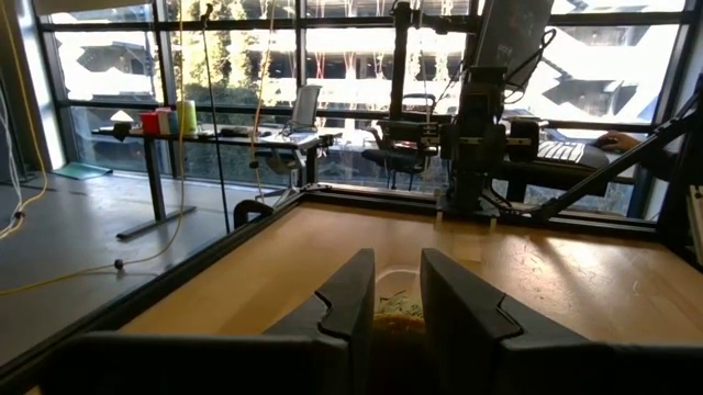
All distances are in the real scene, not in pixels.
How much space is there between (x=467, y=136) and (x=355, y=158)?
282.8 cm

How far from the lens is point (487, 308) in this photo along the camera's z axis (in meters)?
0.067

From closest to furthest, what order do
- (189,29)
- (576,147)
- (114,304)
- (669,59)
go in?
(114,304)
(576,147)
(669,59)
(189,29)

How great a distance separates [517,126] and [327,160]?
296.5cm

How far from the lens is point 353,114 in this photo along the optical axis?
3.324 metres

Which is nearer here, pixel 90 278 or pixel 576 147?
pixel 576 147

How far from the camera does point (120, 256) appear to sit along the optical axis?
8.014 ft

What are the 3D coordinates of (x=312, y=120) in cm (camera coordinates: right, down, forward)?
(-39.0, -75.2, 328.4)

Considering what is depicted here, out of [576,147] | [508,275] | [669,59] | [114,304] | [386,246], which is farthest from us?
[669,59]

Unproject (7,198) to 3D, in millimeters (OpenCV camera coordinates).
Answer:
(-3374, -33, 3418)

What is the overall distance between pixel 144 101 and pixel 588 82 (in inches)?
167.07

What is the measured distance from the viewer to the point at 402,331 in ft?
0.784

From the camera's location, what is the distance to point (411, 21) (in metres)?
1.307

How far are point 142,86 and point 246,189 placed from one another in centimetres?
156.0

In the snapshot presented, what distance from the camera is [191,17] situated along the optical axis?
3.354 metres

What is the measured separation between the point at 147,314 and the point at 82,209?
12.193ft

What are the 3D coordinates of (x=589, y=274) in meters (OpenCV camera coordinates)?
(0.356, 0.111, 0.534)

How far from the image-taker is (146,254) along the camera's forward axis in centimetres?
249.6

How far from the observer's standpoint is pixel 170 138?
231.8 centimetres

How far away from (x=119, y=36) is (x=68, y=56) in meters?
0.713

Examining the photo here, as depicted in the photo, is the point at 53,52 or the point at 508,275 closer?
the point at 508,275

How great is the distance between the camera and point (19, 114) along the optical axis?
12.214 feet

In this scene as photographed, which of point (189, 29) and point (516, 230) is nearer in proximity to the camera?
point (516, 230)
